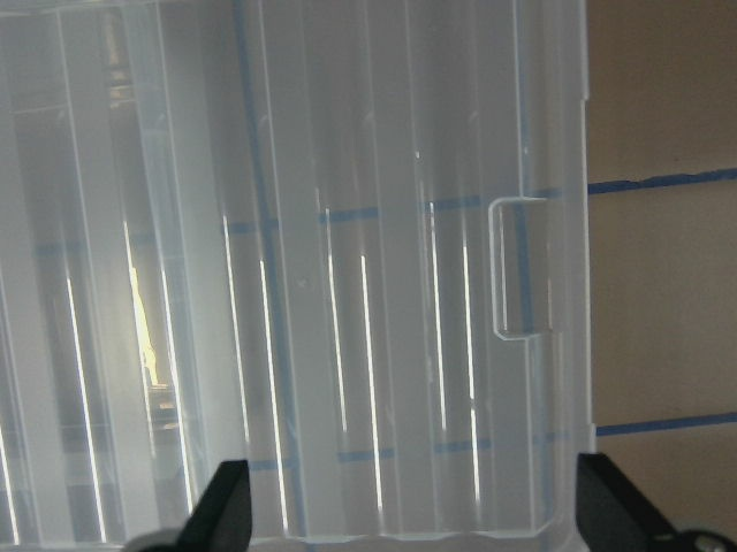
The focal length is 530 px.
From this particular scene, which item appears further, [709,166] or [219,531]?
[709,166]

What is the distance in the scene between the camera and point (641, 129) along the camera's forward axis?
0.494 m

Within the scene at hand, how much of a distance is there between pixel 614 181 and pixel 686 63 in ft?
0.403

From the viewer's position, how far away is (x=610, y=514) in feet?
0.412

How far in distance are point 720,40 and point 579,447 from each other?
0.389 meters

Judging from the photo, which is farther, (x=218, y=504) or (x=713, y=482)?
(x=713, y=482)

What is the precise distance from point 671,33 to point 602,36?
0.063m

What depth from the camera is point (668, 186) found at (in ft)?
1.640

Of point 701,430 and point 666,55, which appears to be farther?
point 701,430

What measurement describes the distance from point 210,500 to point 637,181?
49.2cm

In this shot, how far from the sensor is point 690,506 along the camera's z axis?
540 millimetres

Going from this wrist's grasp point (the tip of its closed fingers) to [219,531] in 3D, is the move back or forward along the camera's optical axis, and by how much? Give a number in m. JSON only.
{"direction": "back", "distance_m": 0.044}

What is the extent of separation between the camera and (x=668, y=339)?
20.42 inches

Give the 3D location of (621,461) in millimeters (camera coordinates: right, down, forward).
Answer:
(248, 191, 535)

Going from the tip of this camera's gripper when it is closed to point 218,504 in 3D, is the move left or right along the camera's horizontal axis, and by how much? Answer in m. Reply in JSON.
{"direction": "left", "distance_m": 0.047}

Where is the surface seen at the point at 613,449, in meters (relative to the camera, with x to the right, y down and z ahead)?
(0.238, 0.178, 0.533)

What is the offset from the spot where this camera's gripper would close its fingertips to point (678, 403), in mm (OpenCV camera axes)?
(290, 70, 367)

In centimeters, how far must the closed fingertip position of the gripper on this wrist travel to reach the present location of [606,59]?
46.1

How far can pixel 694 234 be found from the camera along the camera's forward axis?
0.505 metres

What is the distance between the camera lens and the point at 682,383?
52.4cm

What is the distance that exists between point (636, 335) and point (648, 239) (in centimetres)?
9.3

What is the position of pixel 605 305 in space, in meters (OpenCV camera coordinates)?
(0.222, 0.032, 0.515)

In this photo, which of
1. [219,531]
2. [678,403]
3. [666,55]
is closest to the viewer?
[219,531]

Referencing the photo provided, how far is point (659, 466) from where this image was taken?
535 millimetres

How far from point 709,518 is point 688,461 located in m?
0.068

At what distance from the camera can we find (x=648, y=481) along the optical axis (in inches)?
21.15

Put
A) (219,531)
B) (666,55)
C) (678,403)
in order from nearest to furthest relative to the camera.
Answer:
(219,531)
(666,55)
(678,403)
